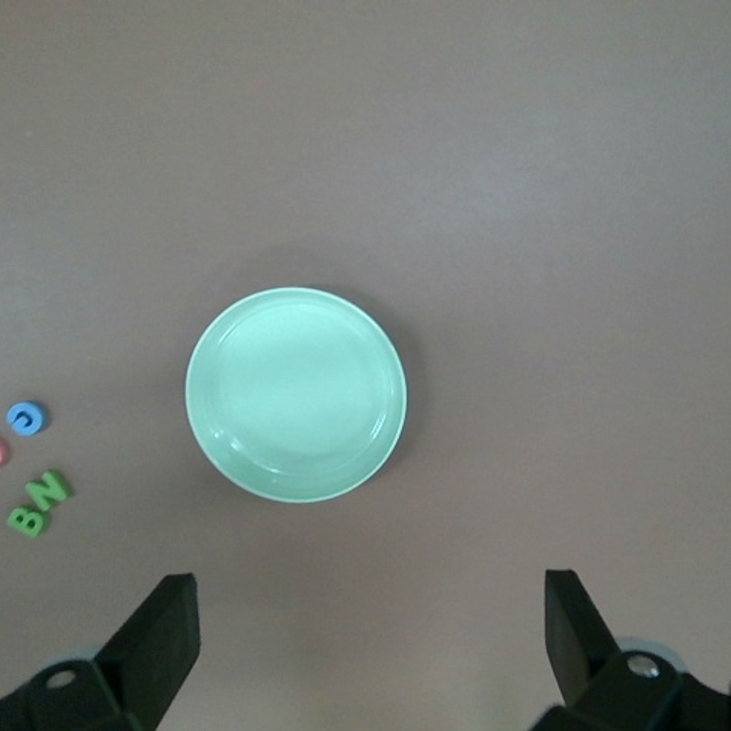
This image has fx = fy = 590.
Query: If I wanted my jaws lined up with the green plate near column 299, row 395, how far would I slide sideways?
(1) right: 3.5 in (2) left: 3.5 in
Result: 2
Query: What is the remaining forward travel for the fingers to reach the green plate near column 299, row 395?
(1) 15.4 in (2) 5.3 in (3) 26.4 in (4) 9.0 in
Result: 1
